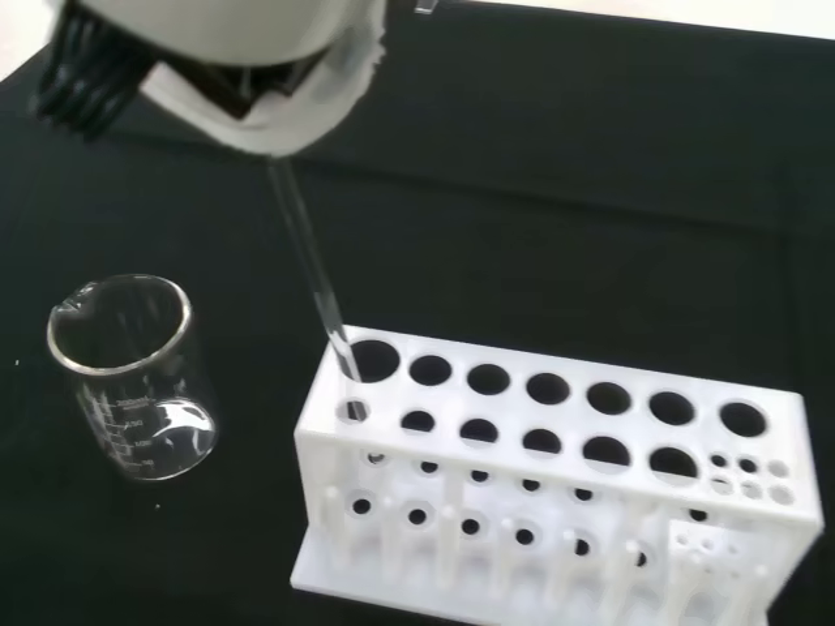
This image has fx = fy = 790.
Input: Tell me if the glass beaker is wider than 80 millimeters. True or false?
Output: false
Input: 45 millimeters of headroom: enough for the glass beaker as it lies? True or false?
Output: false
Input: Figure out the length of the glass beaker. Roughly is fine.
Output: 113 millimeters
